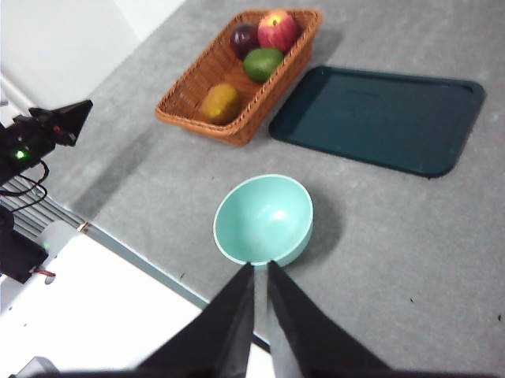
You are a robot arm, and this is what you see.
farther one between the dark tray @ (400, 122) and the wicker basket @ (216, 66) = wicker basket
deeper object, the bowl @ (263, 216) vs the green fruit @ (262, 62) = green fruit
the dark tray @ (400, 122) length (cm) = 26.8
